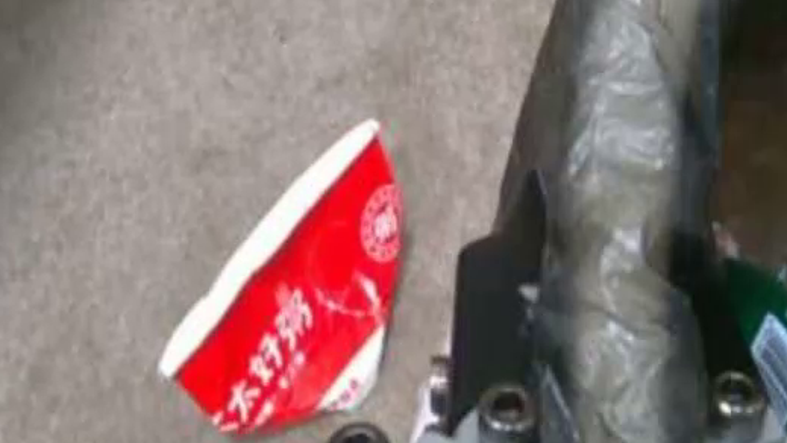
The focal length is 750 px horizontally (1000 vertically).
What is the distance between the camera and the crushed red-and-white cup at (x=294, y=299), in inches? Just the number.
17.6
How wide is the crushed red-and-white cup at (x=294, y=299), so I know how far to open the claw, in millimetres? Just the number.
100
